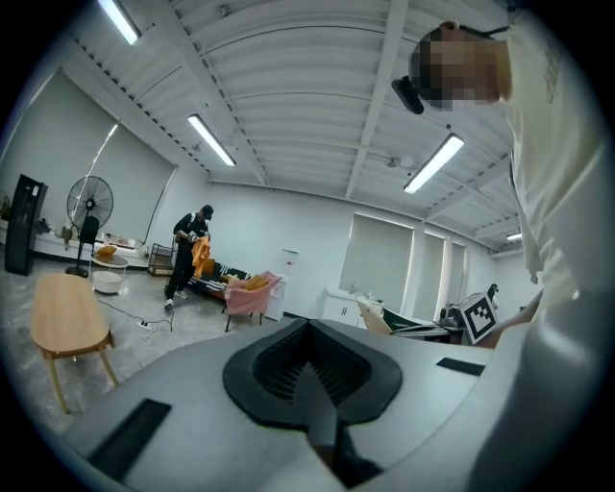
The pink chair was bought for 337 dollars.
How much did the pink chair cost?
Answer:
The pink chair cost 337 dollars.
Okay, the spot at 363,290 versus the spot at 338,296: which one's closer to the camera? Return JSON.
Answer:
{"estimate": "spot at 338,296"}
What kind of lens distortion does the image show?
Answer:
Fisheye, with dark rounded corners
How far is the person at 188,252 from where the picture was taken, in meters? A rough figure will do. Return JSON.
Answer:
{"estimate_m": 1.9}
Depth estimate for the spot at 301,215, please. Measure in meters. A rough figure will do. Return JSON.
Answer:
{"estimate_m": 3.2}
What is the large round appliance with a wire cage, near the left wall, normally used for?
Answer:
It is a fan, used to move air and cool a room.
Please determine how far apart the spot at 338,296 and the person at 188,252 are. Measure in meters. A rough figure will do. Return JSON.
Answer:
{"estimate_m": 2.6}
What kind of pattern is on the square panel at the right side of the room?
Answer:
It has a black-and-white blocky marker pattern, similar to a QR code.
